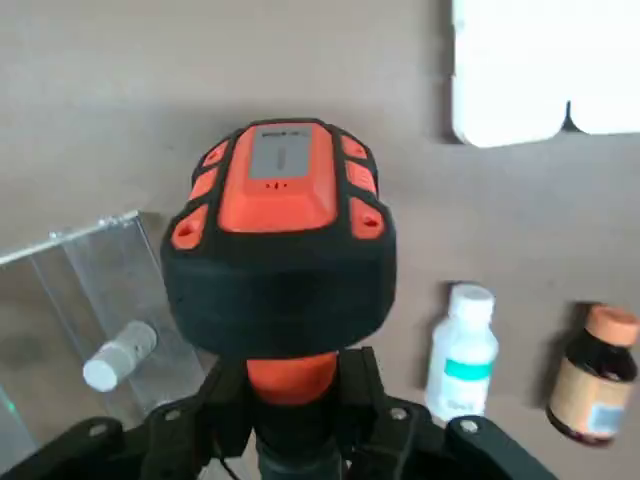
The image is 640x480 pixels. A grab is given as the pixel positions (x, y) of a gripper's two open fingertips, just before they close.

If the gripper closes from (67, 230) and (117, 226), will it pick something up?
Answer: No

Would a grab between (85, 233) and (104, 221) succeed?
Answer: No

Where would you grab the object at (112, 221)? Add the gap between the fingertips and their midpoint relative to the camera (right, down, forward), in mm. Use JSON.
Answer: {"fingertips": [[93, 193], [123, 251]], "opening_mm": 51, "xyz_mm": [-170, -17, 306]}

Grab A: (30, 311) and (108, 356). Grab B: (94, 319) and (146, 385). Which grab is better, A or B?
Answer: B

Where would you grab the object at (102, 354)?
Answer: [[99, 331], [148, 372]]

